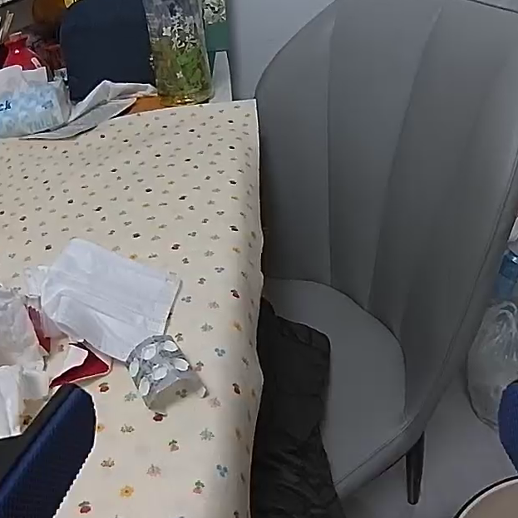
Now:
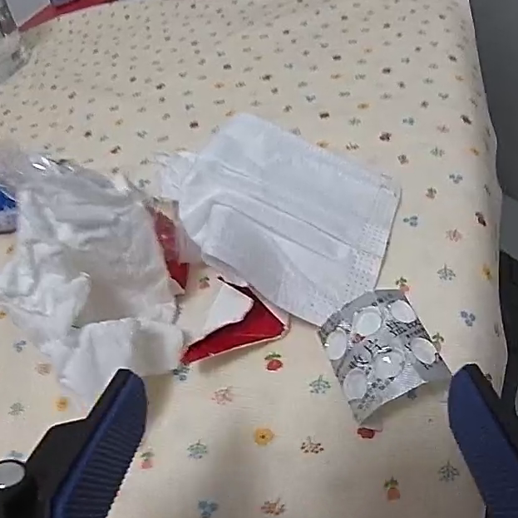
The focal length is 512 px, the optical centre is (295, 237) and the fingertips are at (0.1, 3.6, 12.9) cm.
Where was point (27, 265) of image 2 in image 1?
out of view
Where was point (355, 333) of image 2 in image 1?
[142, 359]
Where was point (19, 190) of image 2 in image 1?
out of view
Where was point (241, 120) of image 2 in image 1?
[76, 244]
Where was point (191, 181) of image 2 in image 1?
[46, 284]
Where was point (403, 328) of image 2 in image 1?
[168, 354]
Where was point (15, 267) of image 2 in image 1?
out of view
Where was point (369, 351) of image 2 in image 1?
[150, 367]
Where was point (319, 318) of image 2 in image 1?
[125, 356]
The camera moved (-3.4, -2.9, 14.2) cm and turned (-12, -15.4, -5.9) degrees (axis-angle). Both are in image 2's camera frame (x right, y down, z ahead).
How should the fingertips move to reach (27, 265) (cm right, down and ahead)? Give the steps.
Same point in image 1: out of view, so can't triangulate
Depth ≈ 17.6 cm
Right of the camera ≈ -10.2 cm
Down from the camera ≈ 1.1 cm
From the fingertips = (right, down, depth) - fingertips = (-10.2, 1.1, 17.6) - (0.1, 3.6, 12.9) = (-10.3, -2.5, 4.7) cm
Between the fingers? no
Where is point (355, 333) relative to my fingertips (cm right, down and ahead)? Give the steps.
Same point in image 1: (142, 359)
Lens distortion: too large to triangulate
Depth ≈ 17.6 cm
Right of the camera = (x - centre x) × depth / focal length = (355 - 295) × 17.6 / 512 = 2.1 cm
Down from the camera = (y - centre y) × depth / focal length = (333 - 237) × 17.6 / 512 = 3.3 cm
From the fingertips = (right, down, depth) - fingertips = (2.1, 3.3, 17.6) - (0.1, 3.6, 12.9) = (2.0, -0.3, 4.7) cm
Between the fingers? no
